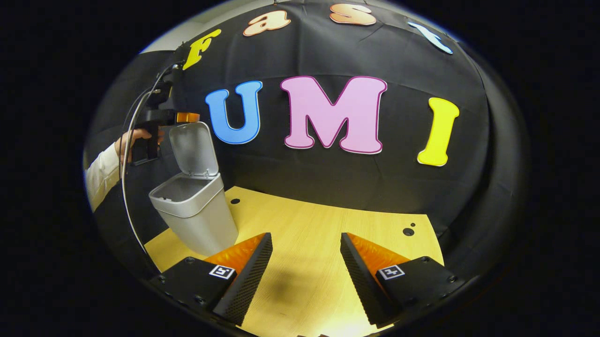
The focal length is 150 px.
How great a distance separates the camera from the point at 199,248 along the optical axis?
13.40 inches

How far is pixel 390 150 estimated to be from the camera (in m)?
0.449

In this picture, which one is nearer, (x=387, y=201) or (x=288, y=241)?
(x=288, y=241)

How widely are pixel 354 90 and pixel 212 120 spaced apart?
64.0cm

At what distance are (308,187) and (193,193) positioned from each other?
48.6 cm

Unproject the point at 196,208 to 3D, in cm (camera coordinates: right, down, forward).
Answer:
(-26.1, 9.8, 28.7)

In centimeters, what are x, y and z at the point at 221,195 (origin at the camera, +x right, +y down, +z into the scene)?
(-25.0, 7.7, 40.0)

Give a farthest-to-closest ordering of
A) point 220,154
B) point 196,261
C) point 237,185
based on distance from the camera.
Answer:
point 237,185, point 220,154, point 196,261

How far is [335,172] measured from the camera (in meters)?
0.573

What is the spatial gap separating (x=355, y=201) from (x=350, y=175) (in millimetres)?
160

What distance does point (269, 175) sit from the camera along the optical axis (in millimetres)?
697

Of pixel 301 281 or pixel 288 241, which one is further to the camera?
pixel 288 241

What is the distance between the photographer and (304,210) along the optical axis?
0.682 metres

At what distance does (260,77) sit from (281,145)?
1.070 ft

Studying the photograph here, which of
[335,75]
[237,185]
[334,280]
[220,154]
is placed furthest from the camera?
[237,185]

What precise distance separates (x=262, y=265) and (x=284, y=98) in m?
0.533

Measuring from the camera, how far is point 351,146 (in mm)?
488

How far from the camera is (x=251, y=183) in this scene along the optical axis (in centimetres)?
77.6

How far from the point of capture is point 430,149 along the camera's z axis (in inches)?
15.19

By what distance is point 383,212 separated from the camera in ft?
2.034

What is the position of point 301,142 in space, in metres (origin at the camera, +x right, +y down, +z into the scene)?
(-0.007, -0.129, 0.540)

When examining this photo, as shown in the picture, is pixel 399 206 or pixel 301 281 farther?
pixel 399 206

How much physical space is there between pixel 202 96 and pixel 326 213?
90.2 cm
